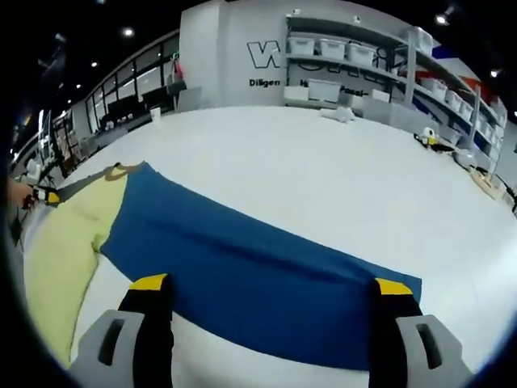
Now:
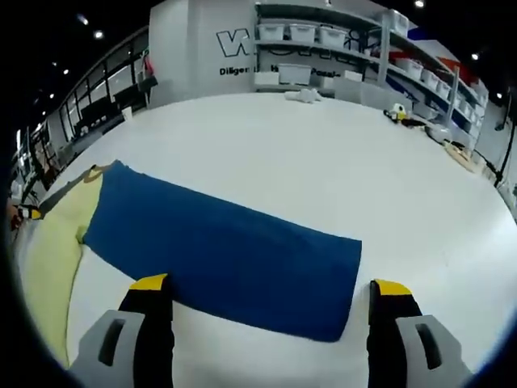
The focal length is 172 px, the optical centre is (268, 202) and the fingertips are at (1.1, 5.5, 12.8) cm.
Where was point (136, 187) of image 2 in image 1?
[161, 193]
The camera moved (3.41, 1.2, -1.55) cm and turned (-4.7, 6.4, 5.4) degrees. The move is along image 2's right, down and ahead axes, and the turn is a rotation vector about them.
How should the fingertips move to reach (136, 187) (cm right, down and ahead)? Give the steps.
In image 1: (161, 193)
Lens distortion: too large to triangulate
Depth by eye: about 19.2 cm
Right of the camera: about -19.0 cm
Down from the camera: about -2.1 cm
Offset = (right, down, depth) - fingertips = (-19.0, -2.1, 19.2) - (1.1, 5.5, 12.8) = (-20.1, -7.6, 6.4) cm
Would closing now pinch that exact spot? no
